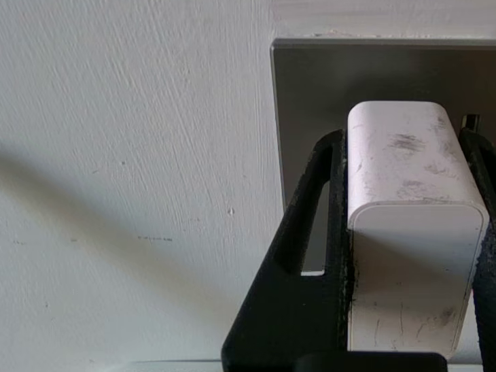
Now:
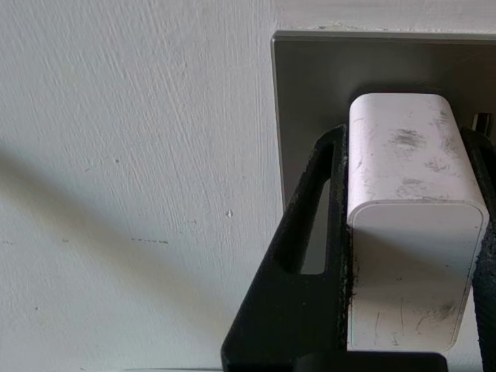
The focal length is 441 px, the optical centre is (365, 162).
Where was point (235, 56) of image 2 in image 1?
[235, 62]
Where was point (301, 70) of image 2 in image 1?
[299, 76]
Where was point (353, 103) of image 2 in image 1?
[352, 110]
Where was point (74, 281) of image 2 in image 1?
[82, 278]
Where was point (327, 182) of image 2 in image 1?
[327, 184]
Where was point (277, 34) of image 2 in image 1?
[276, 42]
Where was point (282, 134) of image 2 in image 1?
[282, 136]
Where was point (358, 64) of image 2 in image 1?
[353, 70]
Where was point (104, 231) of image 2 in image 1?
[111, 230]
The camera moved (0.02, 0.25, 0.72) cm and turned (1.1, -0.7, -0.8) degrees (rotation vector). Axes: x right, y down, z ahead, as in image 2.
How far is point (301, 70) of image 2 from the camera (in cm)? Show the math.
In image 1: (299, 76)
Lens distortion: small
With the camera's turn undone = (299, 76) rotated by (-1.1, 0.7, 0.8) degrees = (306, 84)
Disparity in y = 84 - 70 = 14 px
Pixels from centre = 84 - 162 = -78 px
Depth = (focal length * move down - pixels from centre * move ahead) / disparity = (441 * 0.25 - (-78) * 0.72) / 14 = (110.25 - (-56.16)) / 14 = 166.41 / 14 = 11.9 cm
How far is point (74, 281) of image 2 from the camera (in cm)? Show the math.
In image 1: (82, 278)
Lens distortion: small
With the camera's turn undone = (82, 278) rotated by (-1.1, 0.7, 0.8) degrees = (86, 282)
Disparity in x = 86 - 74 = 12 px
Pixels from centre = 86 - 365 = -279 px
Depth = (focal length * move right - pixels from centre * move ahead) / disparity = (441 * 0.02 - (-279) * 0.72) / 12 = (8.82 - (-200.88)) / 12 = 209.7 / 12 = 17.5 cm
